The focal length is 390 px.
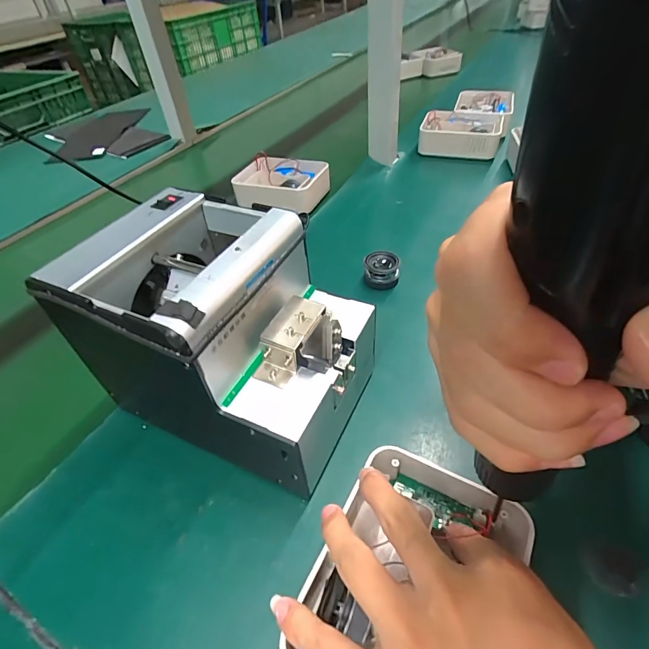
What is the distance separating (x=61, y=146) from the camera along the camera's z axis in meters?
0.849

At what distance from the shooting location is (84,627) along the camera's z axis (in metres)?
0.232

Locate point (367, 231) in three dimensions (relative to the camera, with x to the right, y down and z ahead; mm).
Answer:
(56, -122, 510)

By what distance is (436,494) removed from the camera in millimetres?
258

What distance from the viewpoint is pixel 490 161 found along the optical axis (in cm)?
62.6

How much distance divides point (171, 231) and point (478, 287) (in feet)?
0.789

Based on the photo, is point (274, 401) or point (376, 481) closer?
point (376, 481)

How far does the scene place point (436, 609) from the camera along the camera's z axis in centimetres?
14.6

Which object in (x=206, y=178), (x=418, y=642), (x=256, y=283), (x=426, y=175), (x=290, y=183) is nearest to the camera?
(x=418, y=642)

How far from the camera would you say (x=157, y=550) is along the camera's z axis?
0.260 meters

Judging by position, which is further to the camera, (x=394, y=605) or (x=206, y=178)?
(x=206, y=178)

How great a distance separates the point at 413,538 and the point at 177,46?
2.119m

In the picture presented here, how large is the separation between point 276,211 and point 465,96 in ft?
2.011

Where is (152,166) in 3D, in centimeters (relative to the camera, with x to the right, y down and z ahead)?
(-32.6, -29.9, 73.8)

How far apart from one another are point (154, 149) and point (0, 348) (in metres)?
0.517

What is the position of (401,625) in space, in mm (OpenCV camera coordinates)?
(29, 115, 149)

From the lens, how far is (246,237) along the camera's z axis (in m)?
0.251

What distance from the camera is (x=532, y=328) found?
99mm

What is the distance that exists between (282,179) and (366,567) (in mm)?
520

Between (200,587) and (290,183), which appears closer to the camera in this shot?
(200,587)

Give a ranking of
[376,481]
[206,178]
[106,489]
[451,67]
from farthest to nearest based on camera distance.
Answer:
1. [451,67]
2. [206,178]
3. [106,489]
4. [376,481]

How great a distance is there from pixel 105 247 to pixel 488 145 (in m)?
0.588

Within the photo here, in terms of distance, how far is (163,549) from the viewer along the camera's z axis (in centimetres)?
26.0
